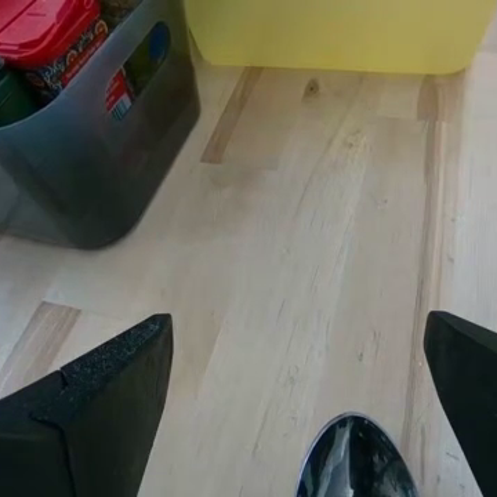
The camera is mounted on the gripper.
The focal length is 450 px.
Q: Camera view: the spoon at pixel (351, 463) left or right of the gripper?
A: right
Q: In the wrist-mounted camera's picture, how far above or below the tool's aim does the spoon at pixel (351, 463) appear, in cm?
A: 5 centimetres down
